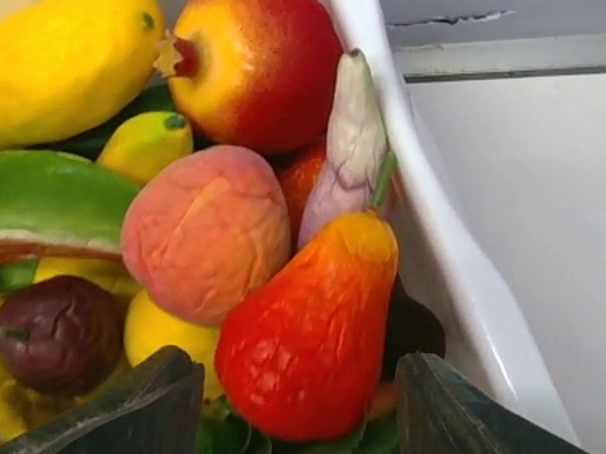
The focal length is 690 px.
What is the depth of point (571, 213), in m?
0.35
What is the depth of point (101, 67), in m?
0.28
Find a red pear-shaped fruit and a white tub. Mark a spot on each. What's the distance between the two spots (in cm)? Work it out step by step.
Red pear-shaped fruit: at (314, 325), depth ≈ 21.3 cm
White tub: at (450, 253), depth ≈ 21.1 cm
Gap in the image plane ≈ 4.7 cm
Depth gap = 21.3 - 21.1 = 0.2 cm
Distance = √(gap in the image plane² + depth gap²) = √(4.7² + 0.2²) = 4.7 cm
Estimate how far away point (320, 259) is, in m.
0.22
